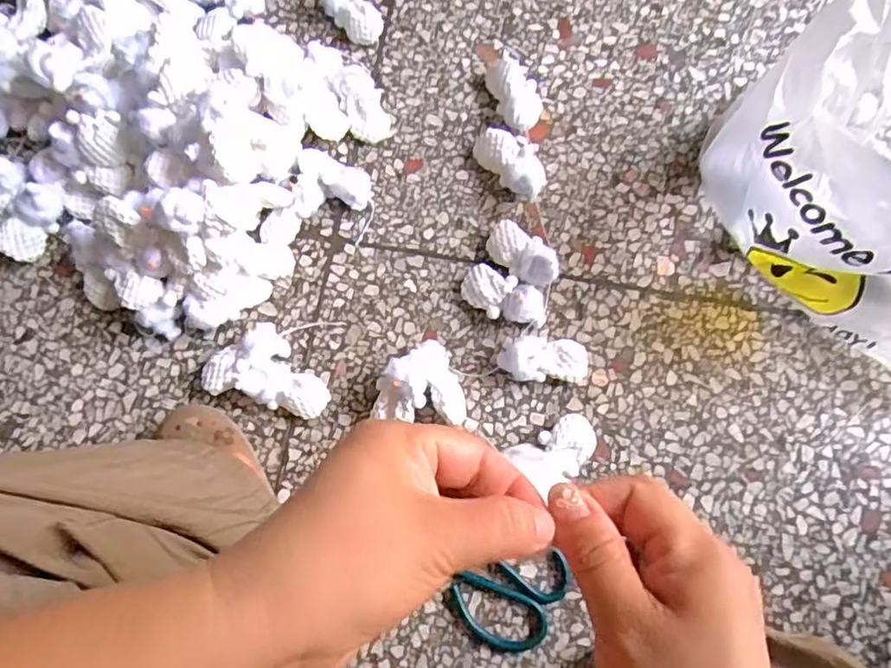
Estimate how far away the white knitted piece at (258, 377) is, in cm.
60.3
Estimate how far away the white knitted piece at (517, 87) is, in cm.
68.2
